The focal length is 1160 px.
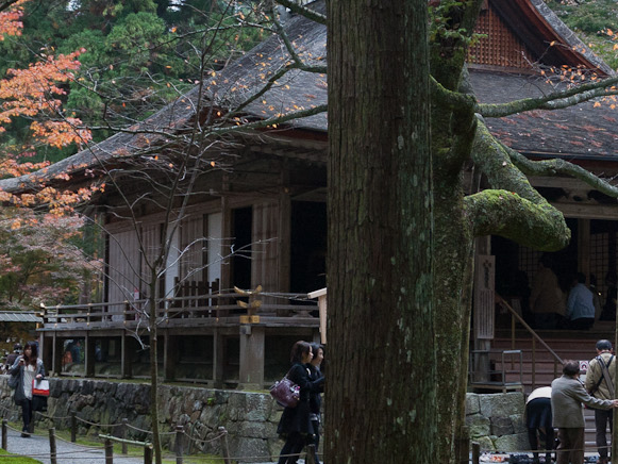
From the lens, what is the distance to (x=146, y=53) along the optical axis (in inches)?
509

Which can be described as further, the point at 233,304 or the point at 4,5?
the point at 233,304

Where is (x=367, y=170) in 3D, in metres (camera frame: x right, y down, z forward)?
(0.19, -0.19, 3.67)

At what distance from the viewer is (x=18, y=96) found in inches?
735

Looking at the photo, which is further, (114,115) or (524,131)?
(524,131)

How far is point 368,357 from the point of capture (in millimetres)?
3635

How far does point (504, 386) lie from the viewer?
18146 millimetres

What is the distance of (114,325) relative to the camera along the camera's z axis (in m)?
22.6

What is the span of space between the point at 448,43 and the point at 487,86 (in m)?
12.3

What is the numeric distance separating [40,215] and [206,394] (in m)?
10.6

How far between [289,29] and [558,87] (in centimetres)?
523

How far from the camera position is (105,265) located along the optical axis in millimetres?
24925

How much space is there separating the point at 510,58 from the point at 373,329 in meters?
19.6

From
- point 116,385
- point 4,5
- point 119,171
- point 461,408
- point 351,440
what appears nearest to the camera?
point 351,440

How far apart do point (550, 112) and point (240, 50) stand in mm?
5885

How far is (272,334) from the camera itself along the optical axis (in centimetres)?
1922

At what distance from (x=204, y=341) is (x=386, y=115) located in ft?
57.5

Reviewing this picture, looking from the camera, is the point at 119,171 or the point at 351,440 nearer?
the point at 351,440

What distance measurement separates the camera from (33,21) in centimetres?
3030

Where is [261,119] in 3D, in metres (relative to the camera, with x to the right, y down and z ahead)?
(-0.63, -1.47, 15.31)

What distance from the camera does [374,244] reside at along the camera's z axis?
12.0 ft

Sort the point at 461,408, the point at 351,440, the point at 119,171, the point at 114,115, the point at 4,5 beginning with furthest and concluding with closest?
the point at 119,171, the point at 114,115, the point at 461,408, the point at 4,5, the point at 351,440

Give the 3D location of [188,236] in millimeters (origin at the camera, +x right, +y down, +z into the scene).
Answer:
(-2349, 101, 22665)
